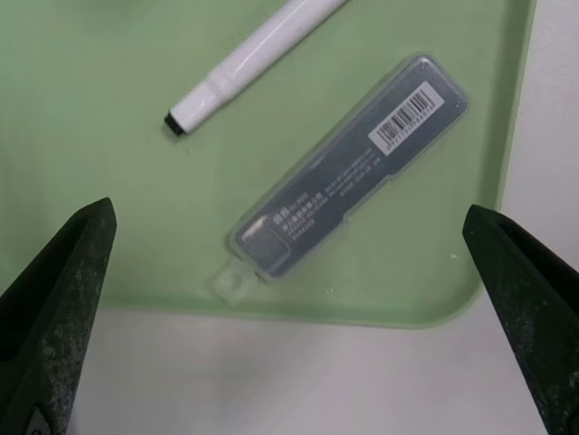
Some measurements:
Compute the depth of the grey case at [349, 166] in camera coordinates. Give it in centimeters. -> I'd say 21.8 centimeters.
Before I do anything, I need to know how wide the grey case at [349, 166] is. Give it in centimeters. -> 3.3 centimeters wide.
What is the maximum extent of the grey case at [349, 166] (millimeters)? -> It's 127 millimeters long.
